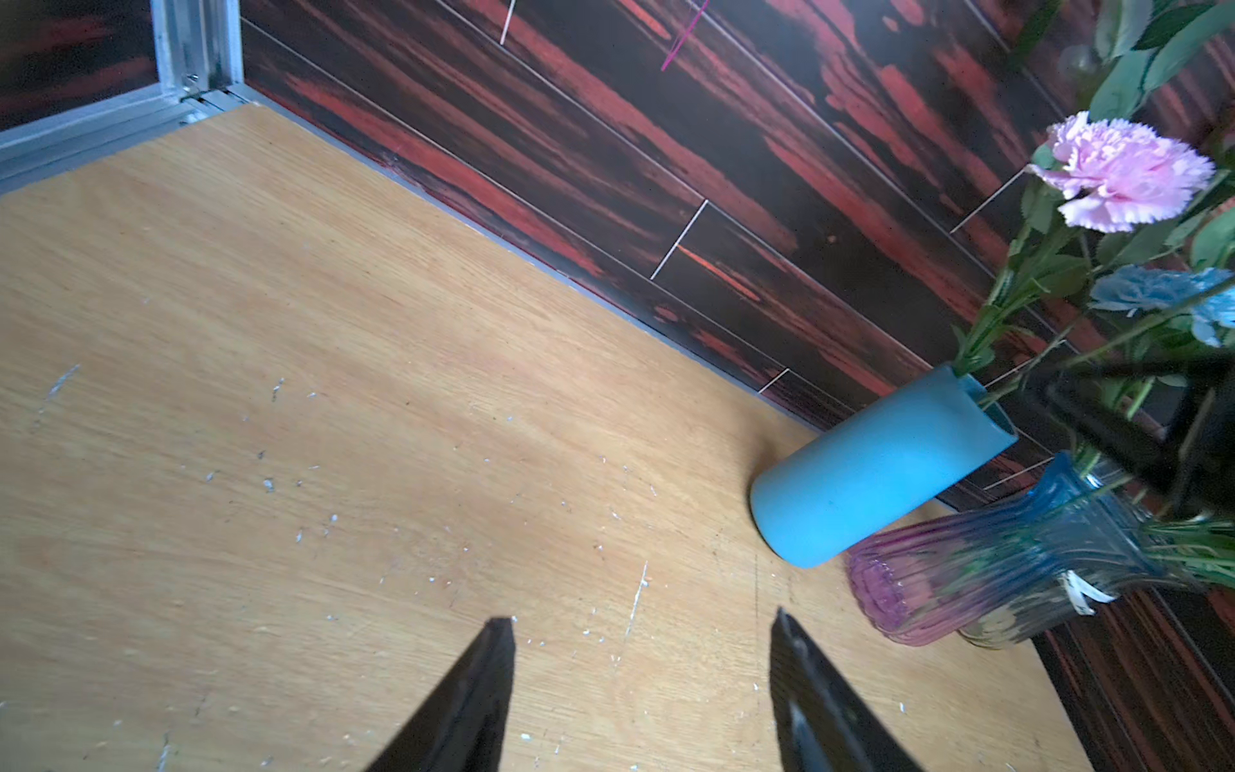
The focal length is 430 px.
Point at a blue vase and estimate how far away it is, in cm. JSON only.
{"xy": [877, 468], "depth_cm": 34.8}
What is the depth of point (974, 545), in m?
0.377
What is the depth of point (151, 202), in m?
0.292
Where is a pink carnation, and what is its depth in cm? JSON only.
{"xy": [1138, 172], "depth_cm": 20.5}
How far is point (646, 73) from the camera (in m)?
0.371
